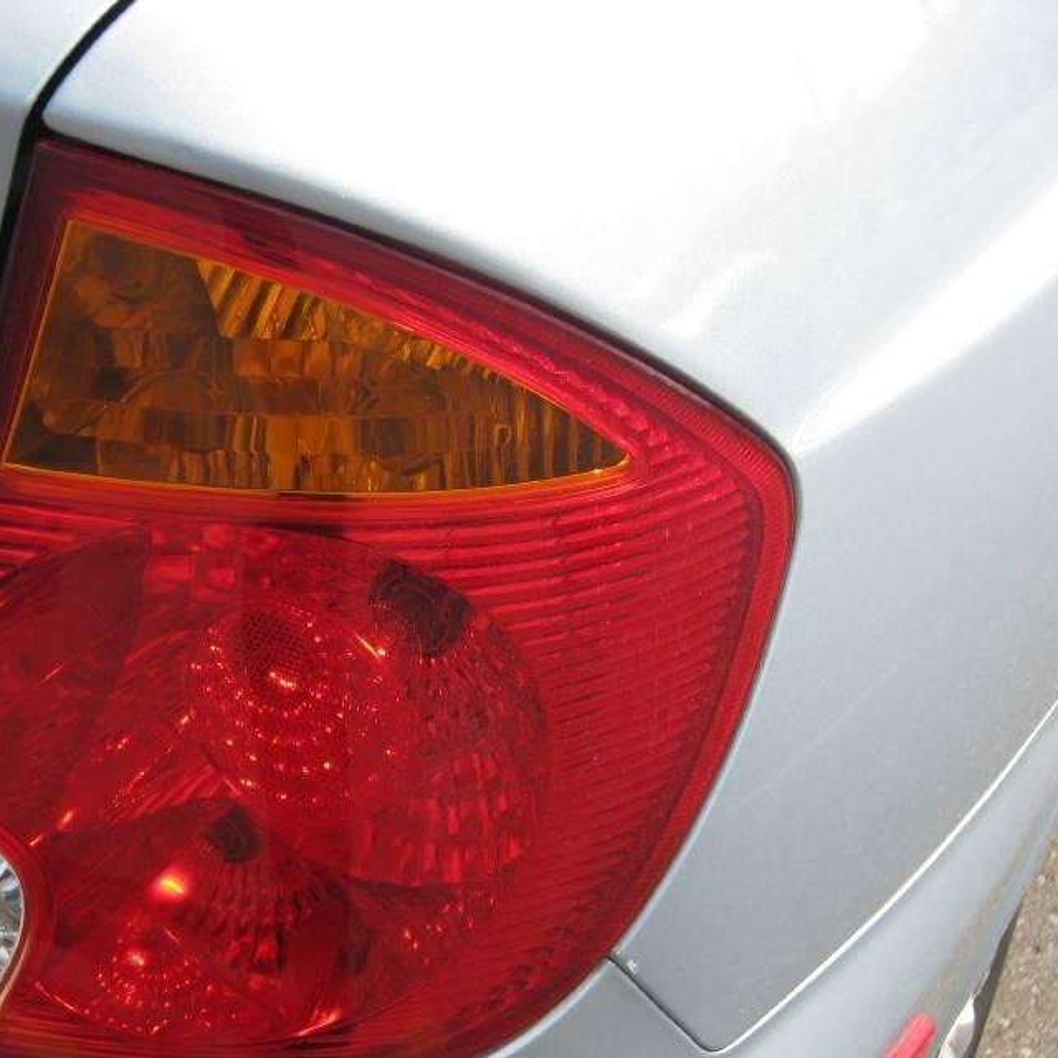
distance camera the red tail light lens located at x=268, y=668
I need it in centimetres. 76.1 cm.
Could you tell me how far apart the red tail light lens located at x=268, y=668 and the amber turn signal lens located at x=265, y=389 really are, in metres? 0.085 m.
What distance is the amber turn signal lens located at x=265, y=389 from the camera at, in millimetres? 725 mm.
